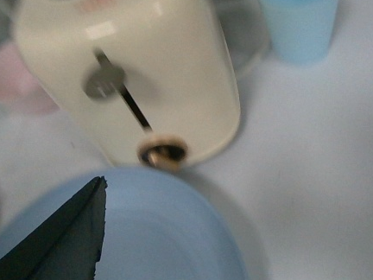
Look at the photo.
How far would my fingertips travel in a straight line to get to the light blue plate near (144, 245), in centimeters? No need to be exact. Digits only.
19

